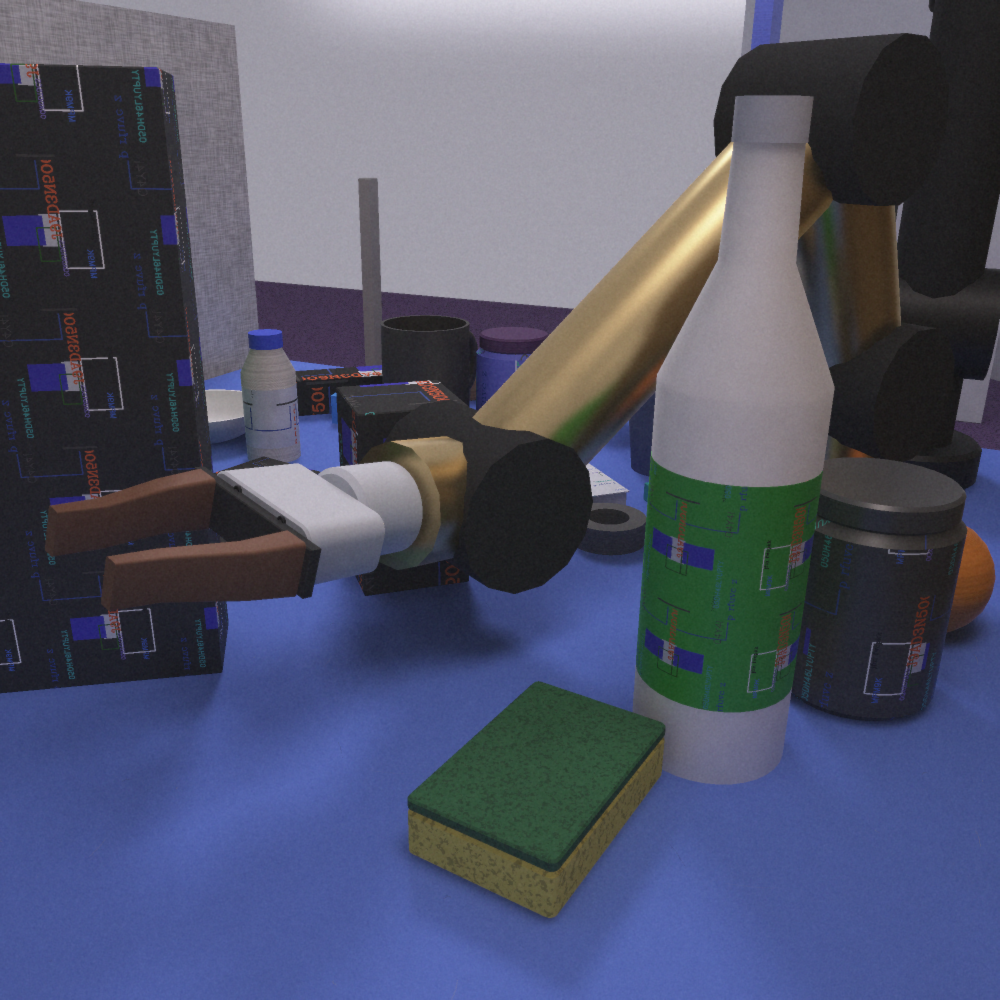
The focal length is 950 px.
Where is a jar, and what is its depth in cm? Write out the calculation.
Location: (879, 588)
Endpoints: (863, 720), (900, 462)
Apparent size = sqrt((900 - 863)**2 + (720 - 462)**2) = 261 px
True size ~ 13.8 cm
Depth = focal length * true size / apparent size = 950 * 13.8 / 261 = 50.2 cm
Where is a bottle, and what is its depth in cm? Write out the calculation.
Location: (270, 399)
Endpoints: (242, 398), (296, 394)
Apparent size = sqrt((296 - 242)**2 + (398 - 394)**2) = 54 px
True size ~ 4.9 cm
Depth = focal length * true size / apparent size = 950 * 4.9 / 54 = 86.2 cm
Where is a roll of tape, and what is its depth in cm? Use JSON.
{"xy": [616, 535], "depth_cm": 68.9}
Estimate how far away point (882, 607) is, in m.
0.47
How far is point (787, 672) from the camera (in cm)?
44.1
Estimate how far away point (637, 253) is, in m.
0.54
